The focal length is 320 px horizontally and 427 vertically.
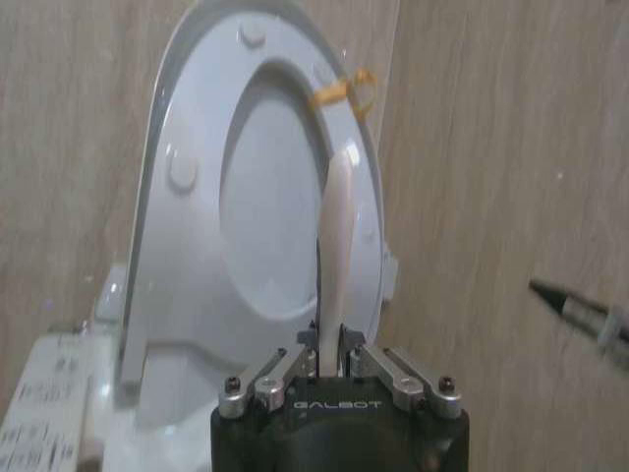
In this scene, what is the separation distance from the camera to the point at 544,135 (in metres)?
0.643

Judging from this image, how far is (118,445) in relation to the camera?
35.1cm

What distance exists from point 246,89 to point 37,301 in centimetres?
46.9

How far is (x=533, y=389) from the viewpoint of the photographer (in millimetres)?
610

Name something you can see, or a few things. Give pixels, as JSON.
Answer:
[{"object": "pale handle", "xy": [337, 236]}]

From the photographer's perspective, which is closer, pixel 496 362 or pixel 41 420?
pixel 41 420

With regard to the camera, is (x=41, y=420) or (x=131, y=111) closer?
(x=41, y=420)

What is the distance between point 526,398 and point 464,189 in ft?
1.203

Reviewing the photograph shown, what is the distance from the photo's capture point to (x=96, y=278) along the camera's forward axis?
2.036 ft

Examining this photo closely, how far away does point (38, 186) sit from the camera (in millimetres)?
564

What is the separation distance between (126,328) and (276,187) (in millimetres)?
269

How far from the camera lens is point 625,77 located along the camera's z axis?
549 millimetres

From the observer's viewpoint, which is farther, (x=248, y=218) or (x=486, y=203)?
(x=486, y=203)

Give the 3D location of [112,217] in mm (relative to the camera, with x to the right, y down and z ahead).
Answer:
(-402, -36, 631)

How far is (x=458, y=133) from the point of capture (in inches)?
31.72

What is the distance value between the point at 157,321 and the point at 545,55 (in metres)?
0.811

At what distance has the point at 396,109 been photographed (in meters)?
0.993

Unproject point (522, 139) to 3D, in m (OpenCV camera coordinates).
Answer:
(0.446, -0.166, 0.677)
